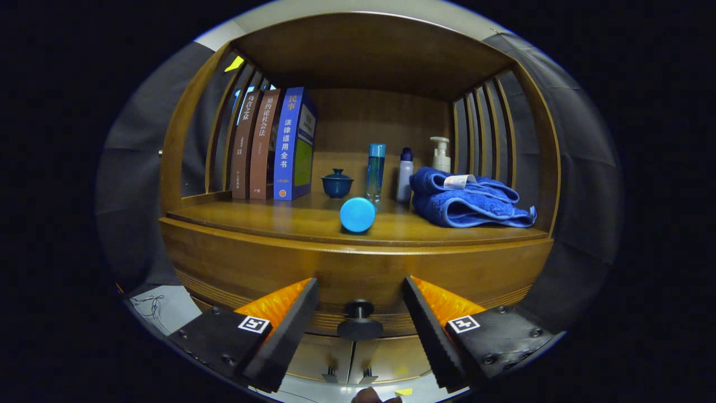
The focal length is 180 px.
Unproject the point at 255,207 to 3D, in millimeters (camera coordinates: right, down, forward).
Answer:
(-153, -1, 231)

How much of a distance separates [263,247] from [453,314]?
5.53 inches

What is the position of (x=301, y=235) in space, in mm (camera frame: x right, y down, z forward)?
(-49, 24, 139)

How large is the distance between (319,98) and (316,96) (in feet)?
0.04

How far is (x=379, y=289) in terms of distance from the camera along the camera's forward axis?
13.4cm

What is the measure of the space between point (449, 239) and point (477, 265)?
41 millimetres

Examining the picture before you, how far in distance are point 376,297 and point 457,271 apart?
73 mm

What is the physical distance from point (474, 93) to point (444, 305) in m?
0.53

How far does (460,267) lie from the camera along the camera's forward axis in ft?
0.44

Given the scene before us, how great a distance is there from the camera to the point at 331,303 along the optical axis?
0.14 metres

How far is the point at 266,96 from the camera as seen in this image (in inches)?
10.32

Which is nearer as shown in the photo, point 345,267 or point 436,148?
point 345,267

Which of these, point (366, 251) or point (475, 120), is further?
point (475, 120)

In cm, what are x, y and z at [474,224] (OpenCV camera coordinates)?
(13.4, 2.2, 19.0)

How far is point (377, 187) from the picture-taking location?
1.294 feet

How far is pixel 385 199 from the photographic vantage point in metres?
0.43

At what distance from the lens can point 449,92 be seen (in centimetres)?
38.0

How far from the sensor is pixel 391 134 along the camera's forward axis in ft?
1.52

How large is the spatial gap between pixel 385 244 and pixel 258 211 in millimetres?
169

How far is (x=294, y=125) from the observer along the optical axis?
296 millimetres

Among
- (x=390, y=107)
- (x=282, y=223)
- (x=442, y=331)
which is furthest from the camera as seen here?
(x=390, y=107)

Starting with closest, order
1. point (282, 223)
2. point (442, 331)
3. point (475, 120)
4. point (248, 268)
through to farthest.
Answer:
point (442, 331)
point (248, 268)
point (282, 223)
point (475, 120)

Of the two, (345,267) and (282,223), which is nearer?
(345,267)
